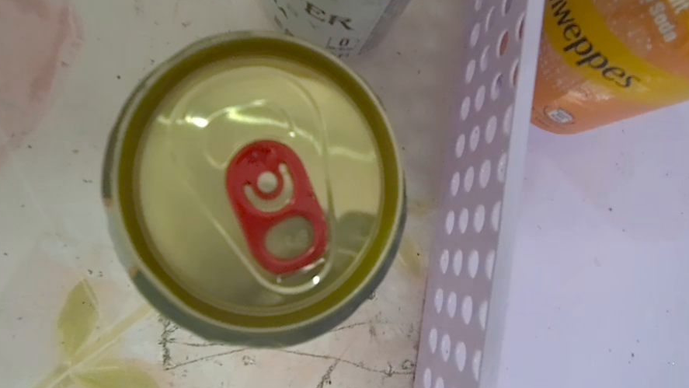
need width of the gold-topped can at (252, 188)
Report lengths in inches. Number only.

2.2

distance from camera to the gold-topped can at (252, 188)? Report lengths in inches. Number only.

4.0

